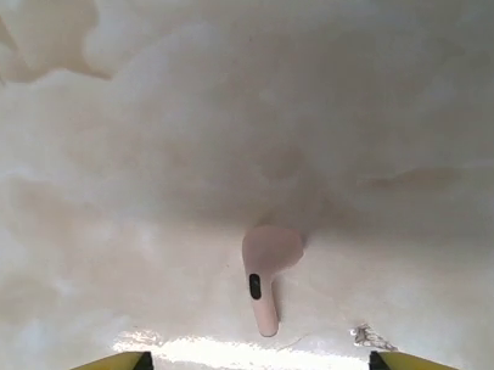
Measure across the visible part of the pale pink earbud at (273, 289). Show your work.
Actual size ≈ 3.3 cm
Edges: (273, 225), (273, 335)
Size in pixels = 335 − 225 = 110 px
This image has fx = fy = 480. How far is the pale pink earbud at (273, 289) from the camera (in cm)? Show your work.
Distance = focal length × actual size / size in pixels = 480 × 3.3 / 110 = 14.4 cm
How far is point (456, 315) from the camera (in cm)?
12.9
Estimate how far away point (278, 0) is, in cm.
12.4
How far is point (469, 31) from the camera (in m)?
0.12
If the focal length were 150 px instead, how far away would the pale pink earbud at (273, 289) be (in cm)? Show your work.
Distance = focal length × actual size / size in pixels = 150 × 3.3 / 110 = 4.5 cm
